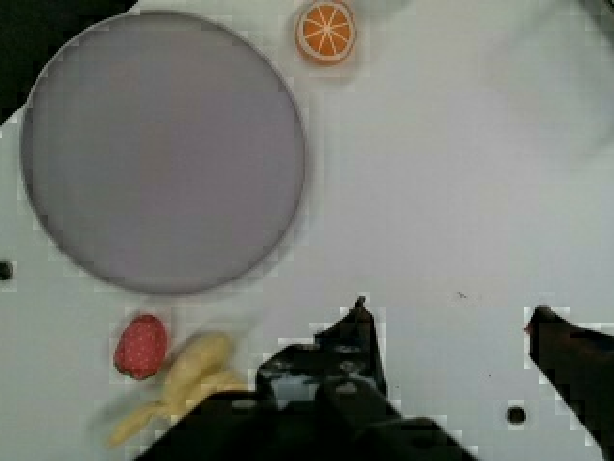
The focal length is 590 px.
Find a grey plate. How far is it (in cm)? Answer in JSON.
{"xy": [164, 148], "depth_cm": 53.6}
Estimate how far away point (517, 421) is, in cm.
53.8
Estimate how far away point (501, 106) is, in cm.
54.7
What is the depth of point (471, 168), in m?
0.547
